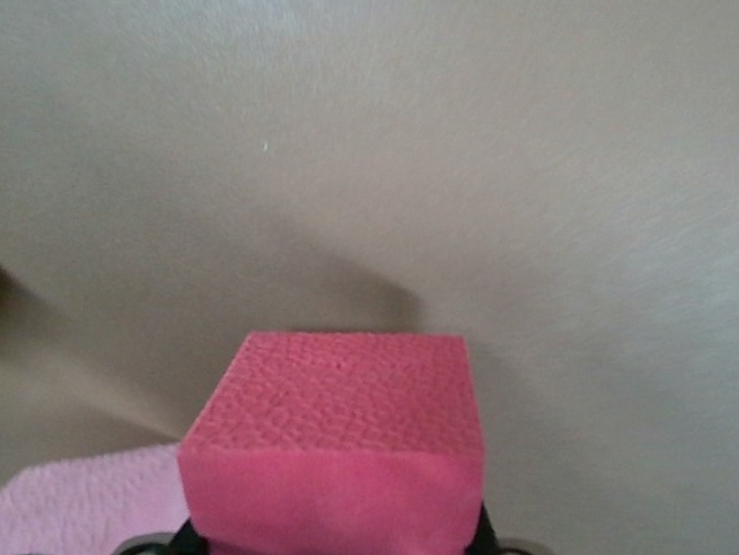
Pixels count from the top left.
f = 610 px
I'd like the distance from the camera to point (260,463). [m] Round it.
0.12 m
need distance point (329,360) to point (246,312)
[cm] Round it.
5 cm
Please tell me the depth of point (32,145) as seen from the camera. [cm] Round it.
19 cm
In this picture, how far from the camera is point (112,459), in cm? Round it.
21 cm
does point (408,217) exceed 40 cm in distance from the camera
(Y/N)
N
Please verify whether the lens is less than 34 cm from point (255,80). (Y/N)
Y
